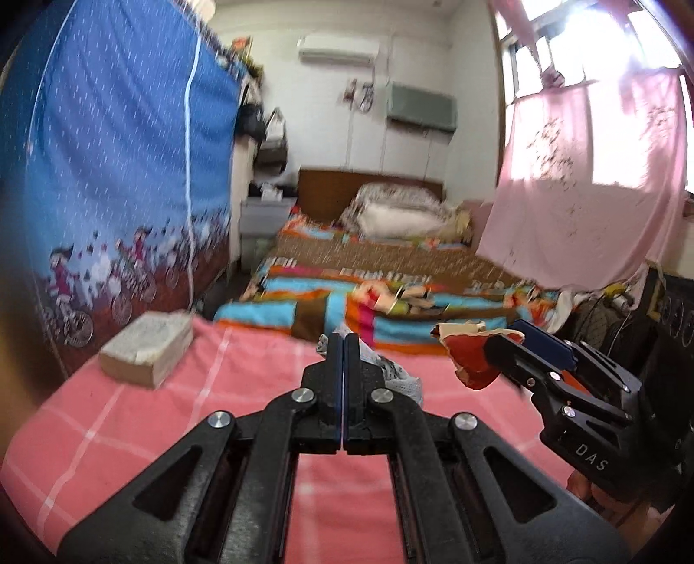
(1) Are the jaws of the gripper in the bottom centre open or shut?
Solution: The jaws are shut, with their tips together.
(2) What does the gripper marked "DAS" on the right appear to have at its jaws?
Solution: It has a crumpled red-orange and tan piece that looks like a wrapper.
(3) Are the camera and the grey wad located at <390, 368> less than 20 centimeters apart?
Solution: Yes
(4) what depth is the spot at pixel <306, 133> at
[centimetres] Number only.
Solution: 230.0
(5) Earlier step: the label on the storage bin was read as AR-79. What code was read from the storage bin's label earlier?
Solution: The label read AR-79.
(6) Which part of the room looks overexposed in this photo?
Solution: The window at the upper right is washed out by bright daylight.
(7) What's the distance from my viewpoint to the spot at pixel <425, 406> in centimetres? Number only.
Solution: 25.1
(8) How much farther into the scene does the spot at pixel <537, 171> lie than the spot at pixel <162, 252> in centimetres? Number only.
Solution: 36.4
